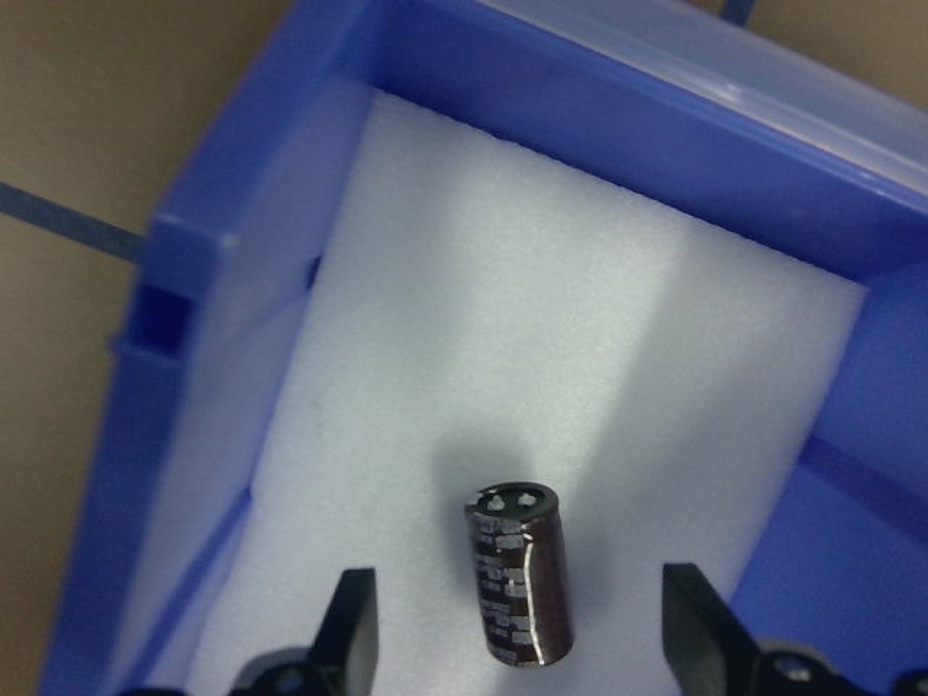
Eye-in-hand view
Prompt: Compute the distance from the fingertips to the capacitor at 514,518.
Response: About 0.058 m

